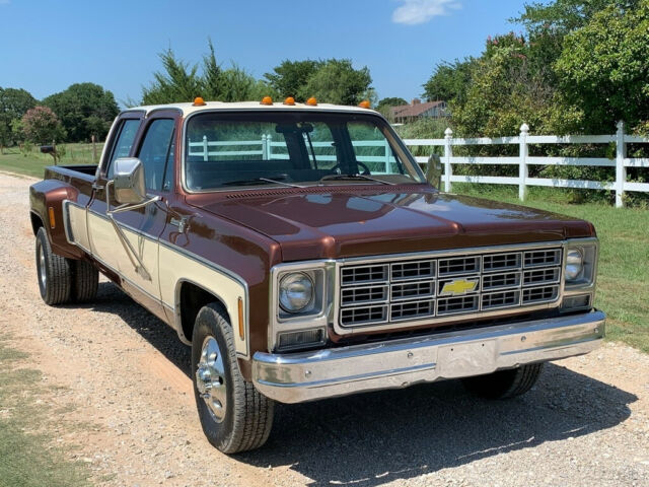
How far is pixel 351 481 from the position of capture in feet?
12.4

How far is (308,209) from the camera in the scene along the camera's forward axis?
418cm

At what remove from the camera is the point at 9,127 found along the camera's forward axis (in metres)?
78.6

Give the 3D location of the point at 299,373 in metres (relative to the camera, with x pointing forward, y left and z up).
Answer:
(3.38, 0.11, -0.59)

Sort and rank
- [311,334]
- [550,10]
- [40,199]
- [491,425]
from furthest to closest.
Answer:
[550,10]
[40,199]
[491,425]
[311,334]

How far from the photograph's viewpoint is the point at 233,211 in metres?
4.20

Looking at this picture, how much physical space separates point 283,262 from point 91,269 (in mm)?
4603

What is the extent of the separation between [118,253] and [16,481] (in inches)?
84.2

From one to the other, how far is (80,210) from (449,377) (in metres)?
4.07

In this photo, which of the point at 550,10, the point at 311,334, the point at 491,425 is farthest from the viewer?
the point at 550,10

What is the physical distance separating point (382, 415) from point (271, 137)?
6.88 feet

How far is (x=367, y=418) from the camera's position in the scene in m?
4.64

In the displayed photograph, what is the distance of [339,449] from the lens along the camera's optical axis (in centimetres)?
417

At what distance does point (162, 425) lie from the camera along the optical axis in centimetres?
450

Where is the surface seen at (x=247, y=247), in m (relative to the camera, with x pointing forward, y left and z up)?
(3.59, 0.37, -0.02)

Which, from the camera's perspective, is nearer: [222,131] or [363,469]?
[363,469]

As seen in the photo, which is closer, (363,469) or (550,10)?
(363,469)

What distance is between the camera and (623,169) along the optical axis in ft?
45.0

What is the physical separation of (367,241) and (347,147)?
206 cm

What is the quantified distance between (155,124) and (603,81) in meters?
10.7

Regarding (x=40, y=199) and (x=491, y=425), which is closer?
(x=491, y=425)

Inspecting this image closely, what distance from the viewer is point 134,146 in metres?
5.61

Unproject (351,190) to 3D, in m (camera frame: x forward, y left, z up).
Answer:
(4.90, -0.18, 0.35)
